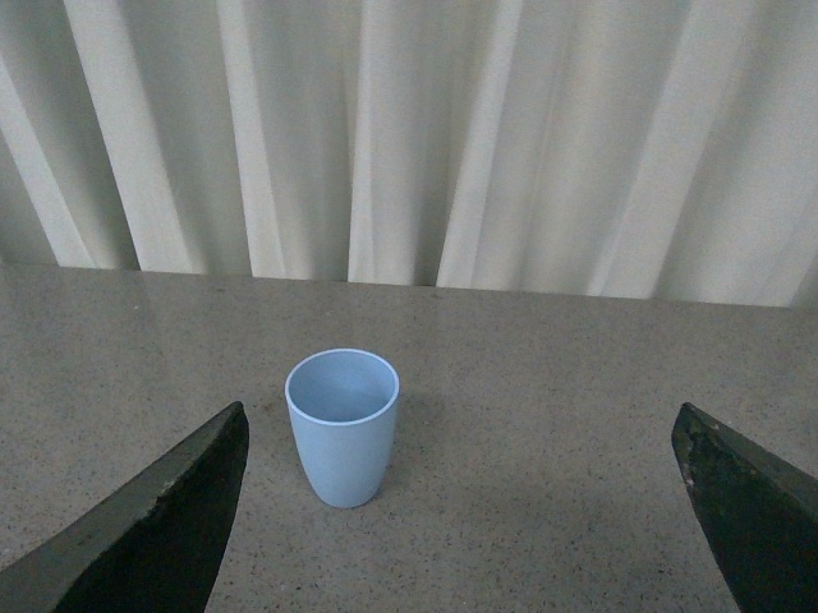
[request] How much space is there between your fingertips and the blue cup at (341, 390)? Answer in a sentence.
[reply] The blue cup at (341, 390) is located 12.1 inches from the end effector's fingertips.
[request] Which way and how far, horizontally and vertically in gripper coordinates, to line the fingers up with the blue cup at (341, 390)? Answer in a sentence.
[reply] To center the blue cup at (341, 390) on the tool axis, the gripper moves 2.4 inches to the left and 7.2 inches down.
